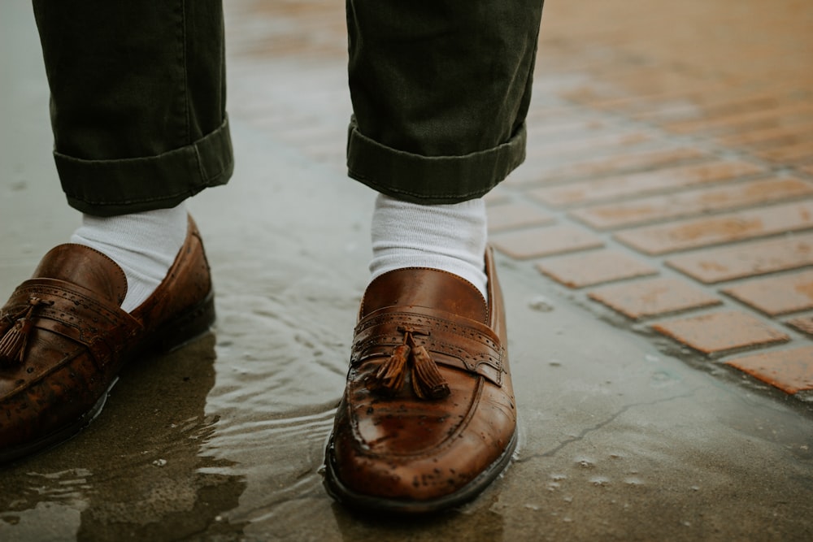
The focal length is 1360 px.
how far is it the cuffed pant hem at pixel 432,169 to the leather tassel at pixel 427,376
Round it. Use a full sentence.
distance from the cuffed pant hem at pixel 432,169 to the leather tassel at pixel 427,376 is roughly 14cm
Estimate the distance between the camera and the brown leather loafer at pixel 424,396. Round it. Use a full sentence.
The range from the camera to the brown leather loafer at pixel 424,396 is 83cm.
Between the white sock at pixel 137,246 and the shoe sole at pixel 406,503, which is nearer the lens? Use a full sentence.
Looking at the shoe sole at pixel 406,503 and the white sock at pixel 137,246, what sits nearer the lens is the shoe sole.
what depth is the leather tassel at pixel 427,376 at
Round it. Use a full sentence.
The camera sees the leather tassel at pixel 427,376 at a depth of 83cm.
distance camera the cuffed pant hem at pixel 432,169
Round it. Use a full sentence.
From the viewpoint of this photo, the cuffed pant hem at pixel 432,169 is 88cm away.
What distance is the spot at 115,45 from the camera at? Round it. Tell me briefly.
The spot at 115,45 is at a depth of 88cm.
